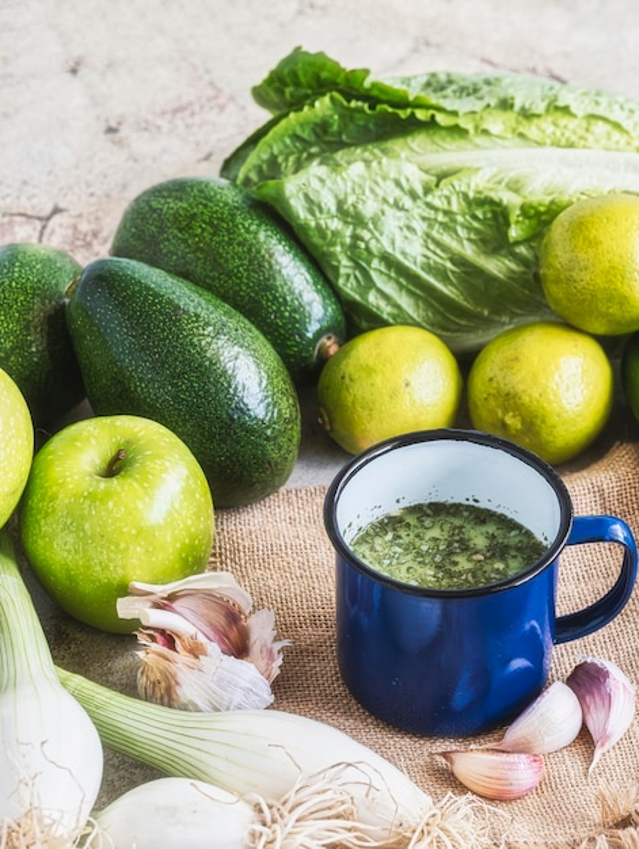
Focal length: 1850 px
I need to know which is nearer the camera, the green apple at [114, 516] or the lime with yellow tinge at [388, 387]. The green apple.
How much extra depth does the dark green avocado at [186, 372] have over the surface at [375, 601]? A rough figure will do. About 11 cm.
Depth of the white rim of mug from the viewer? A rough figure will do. About 67 cm.
